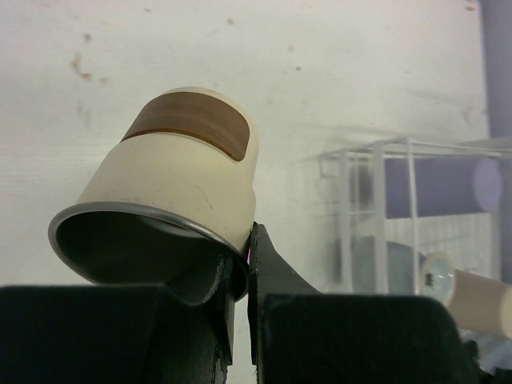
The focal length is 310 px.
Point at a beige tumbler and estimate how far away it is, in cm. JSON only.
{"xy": [170, 195], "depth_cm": 9.9}
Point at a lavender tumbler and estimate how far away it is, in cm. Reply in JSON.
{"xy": [454, 186], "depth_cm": 33.7}
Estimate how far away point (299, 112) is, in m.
0.42
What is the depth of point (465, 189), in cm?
32.9
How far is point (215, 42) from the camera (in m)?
0.36
